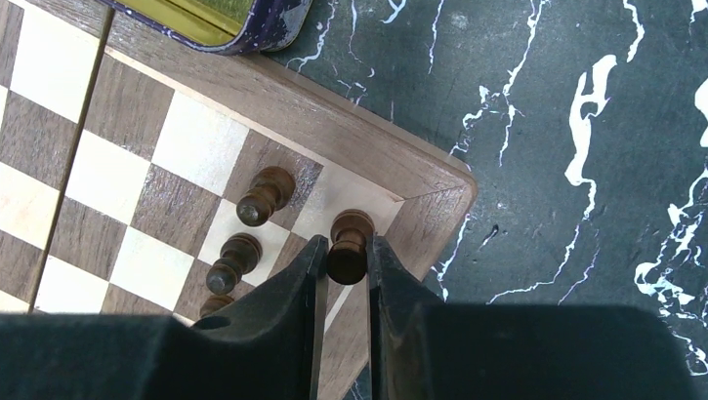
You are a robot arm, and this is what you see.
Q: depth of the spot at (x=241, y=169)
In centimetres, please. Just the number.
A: 16.1
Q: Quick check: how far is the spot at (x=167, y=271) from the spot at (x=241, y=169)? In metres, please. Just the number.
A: 0.058
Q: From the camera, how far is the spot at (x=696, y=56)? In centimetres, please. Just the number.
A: 15.2
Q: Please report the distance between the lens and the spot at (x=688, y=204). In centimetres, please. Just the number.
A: 17.1
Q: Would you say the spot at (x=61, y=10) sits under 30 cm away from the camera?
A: yes
